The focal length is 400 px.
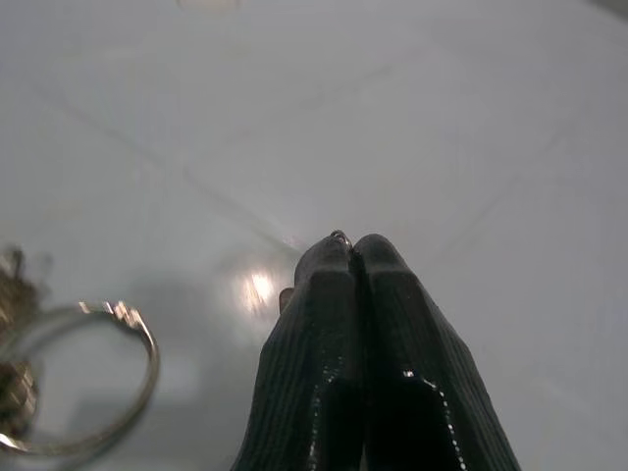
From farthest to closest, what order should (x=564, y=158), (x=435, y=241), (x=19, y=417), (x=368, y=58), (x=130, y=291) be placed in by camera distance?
(x=368, y=58)
(x=564, y=158)
(x=435, y=241)
(x=130, y=291)
(x=19, y=417)

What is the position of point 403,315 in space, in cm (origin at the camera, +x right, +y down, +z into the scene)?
(1.5, 1.4, 6.5)

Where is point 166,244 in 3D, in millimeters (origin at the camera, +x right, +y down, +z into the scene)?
(-50, 6, 140)

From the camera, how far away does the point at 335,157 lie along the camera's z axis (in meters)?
0.187

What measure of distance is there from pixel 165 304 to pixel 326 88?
0.159m

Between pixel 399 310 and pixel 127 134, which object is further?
pixel 127 134

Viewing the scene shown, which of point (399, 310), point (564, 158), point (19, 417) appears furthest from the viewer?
point (564, 158)

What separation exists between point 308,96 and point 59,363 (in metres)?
0.172

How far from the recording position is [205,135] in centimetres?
18.9

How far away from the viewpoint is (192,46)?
251 millimetres

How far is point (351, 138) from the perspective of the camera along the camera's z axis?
19.9 cm

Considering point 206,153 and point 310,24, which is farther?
point 310,24

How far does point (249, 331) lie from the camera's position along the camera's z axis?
0.393 ft

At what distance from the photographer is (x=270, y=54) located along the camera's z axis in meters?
0.256

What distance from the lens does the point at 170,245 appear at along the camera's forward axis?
139mm

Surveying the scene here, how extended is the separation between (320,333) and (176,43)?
0.247m

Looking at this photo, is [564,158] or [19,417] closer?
[19,417]

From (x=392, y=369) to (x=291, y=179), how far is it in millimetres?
122

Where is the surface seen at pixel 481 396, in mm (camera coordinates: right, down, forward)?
(26, 26, 61)

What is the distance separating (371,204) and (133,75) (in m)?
0.151

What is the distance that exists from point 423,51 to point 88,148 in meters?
0.226

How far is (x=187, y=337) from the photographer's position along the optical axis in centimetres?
11.7

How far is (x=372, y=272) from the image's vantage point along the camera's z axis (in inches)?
2.96
